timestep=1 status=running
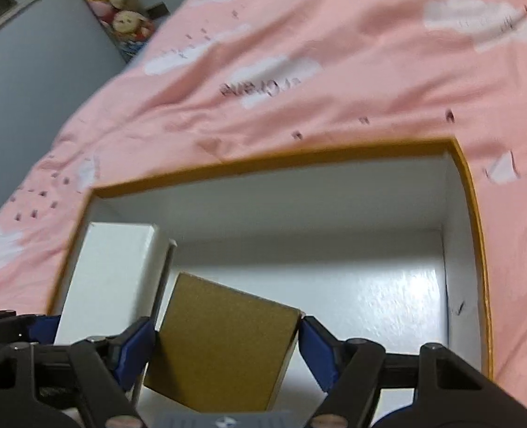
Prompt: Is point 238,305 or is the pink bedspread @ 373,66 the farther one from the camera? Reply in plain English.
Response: The farther one is the pink bedspread @ 373,66.

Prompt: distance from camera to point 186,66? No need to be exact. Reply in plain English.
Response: Depth: 21 inches.

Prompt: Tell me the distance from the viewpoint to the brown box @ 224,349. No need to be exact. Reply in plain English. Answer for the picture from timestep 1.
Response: About 5 inches.

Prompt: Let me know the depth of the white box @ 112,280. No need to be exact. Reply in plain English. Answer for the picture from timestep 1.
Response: Roughly 7 inches from the viewpoint.

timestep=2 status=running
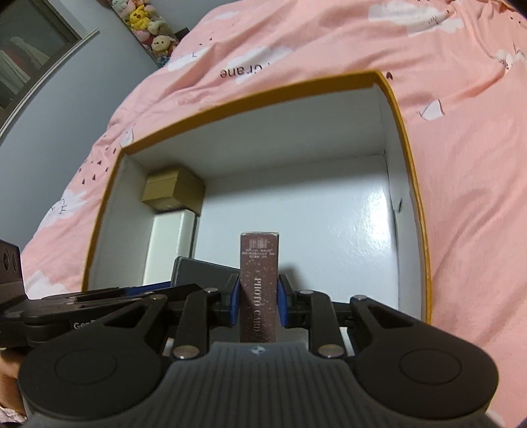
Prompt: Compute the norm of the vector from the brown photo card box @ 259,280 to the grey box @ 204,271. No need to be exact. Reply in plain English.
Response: The distance is about 4 inches.

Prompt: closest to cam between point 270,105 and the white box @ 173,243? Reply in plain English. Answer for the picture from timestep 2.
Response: Should be point 270,105.

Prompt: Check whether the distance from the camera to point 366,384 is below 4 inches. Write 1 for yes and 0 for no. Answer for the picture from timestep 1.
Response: 1

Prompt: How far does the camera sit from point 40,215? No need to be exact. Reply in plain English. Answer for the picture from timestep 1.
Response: 19 inches, roughly.

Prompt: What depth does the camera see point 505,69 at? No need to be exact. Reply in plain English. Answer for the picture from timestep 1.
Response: Maybe 14 inches.

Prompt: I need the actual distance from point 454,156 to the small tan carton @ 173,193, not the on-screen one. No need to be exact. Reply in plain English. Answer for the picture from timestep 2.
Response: About 12 inches apart.

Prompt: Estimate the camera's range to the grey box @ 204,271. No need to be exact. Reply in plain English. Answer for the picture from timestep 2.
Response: About 8 inches from the camera.

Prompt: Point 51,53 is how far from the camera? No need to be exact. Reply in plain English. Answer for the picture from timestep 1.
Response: Somewhere near 57 inches.

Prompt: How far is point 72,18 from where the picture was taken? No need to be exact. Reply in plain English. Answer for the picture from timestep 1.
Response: Maybe 61 inches.

